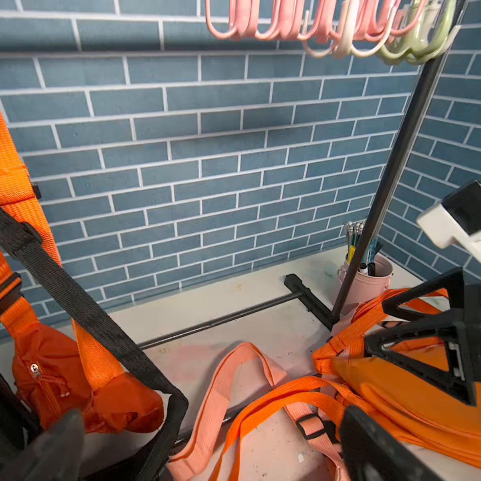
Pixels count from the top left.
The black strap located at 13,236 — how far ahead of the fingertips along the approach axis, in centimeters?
13.0 cm
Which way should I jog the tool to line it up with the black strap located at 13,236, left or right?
left
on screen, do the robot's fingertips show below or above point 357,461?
above
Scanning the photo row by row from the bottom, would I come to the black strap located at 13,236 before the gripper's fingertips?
no
